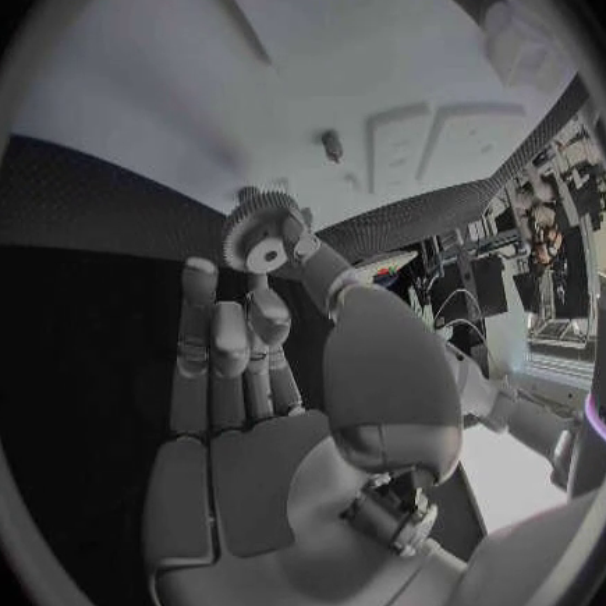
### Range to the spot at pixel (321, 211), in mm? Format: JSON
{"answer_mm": 242}

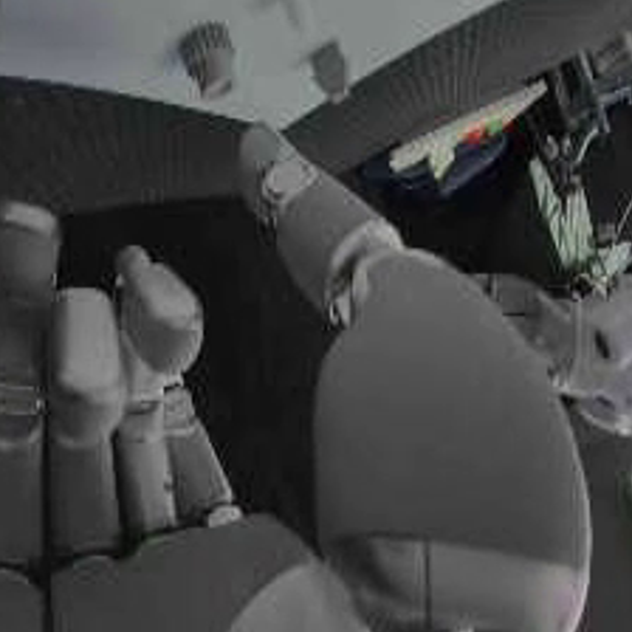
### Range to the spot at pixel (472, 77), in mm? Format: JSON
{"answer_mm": 396}

